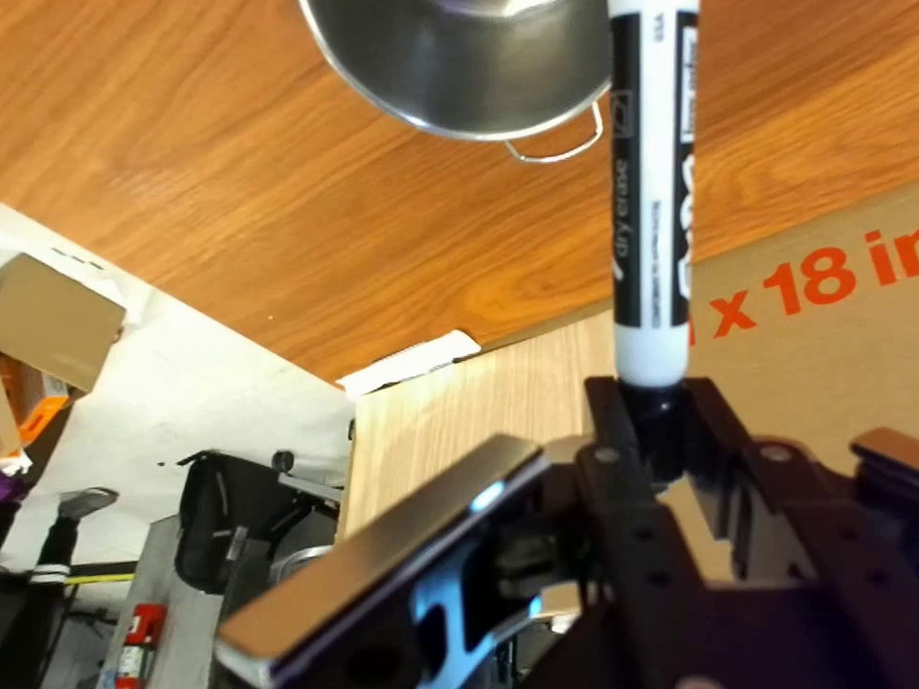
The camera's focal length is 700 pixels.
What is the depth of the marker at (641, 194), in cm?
14.2
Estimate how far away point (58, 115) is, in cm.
31.4
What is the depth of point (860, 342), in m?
0.31
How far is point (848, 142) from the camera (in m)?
0.31
